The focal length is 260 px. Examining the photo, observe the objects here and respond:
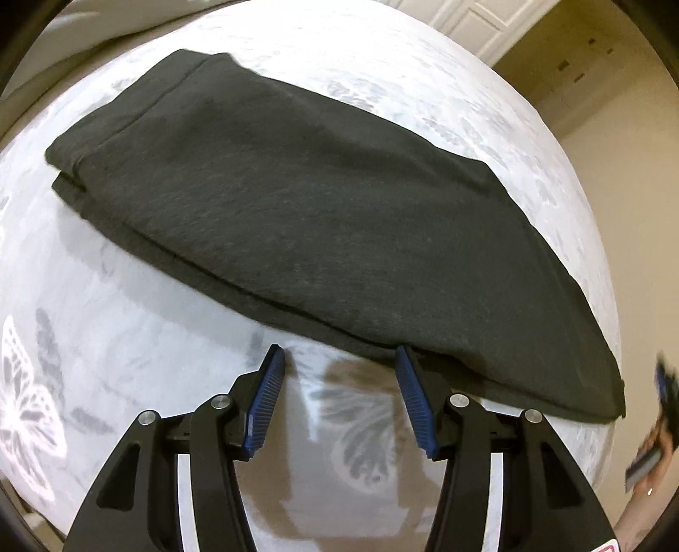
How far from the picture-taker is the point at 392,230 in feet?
0.50

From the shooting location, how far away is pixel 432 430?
0.214 ft

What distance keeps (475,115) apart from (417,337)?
1.350ft

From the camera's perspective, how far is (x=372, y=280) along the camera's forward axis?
0.14 m

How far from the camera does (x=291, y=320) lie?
12.5 cm

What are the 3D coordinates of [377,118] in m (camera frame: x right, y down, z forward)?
(0.029, -0.139, 0.187)

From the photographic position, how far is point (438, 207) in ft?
0.58

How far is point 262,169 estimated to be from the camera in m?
0.13

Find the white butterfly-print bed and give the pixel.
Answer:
(105,340)

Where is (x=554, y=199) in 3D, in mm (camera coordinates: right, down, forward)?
(403, -162, 358)

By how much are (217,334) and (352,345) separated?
0.07 m

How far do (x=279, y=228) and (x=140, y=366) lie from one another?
9.7 cm

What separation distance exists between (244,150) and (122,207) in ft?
0.24

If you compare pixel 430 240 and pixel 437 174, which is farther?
pixel 437 174

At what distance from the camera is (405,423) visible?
0.426 ft

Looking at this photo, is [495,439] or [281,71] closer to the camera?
[495,439]

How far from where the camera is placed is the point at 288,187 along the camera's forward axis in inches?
5.30

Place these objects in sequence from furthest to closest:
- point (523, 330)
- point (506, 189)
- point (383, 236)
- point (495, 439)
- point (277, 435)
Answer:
point (506, 189) → point (523, 330) → point (383, 236) → point (277, 435) → point (495, 439)
